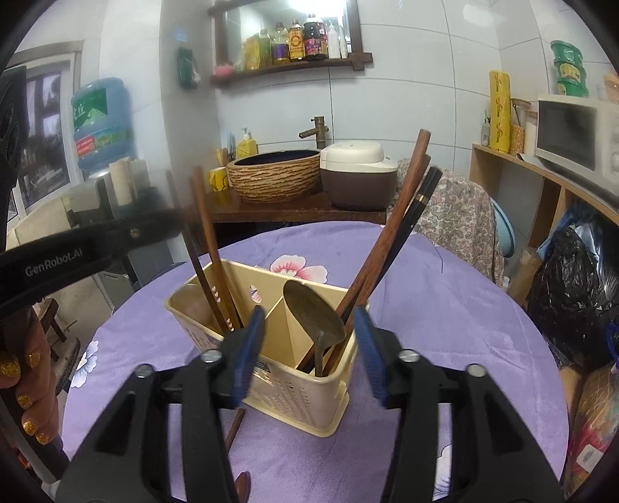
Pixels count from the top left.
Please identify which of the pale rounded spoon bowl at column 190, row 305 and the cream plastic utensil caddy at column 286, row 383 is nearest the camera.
The cream plastic utensil caddy is in front.

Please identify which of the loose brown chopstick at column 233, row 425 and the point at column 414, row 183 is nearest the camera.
The point at column 414, row 183 is in front.

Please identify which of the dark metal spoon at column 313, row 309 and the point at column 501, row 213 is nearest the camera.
The dark metal spoon at column 313, row 309 is in front.

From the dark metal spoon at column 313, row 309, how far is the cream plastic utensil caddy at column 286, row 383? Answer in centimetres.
My estimate is 4.9 cm.

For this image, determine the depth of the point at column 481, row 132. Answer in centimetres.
82.0 cm from the camera.

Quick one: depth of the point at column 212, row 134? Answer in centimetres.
Looks like 103.2 cm.

